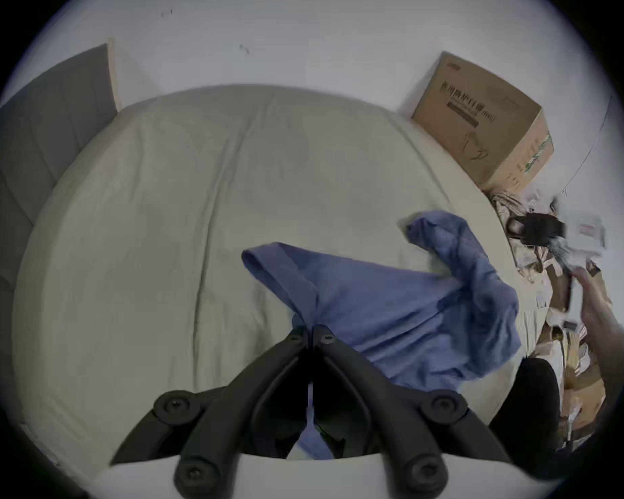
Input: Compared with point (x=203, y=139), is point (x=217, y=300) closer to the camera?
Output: Yes
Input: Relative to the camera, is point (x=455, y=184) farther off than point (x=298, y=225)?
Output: Yes
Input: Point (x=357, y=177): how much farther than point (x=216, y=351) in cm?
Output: 20.0
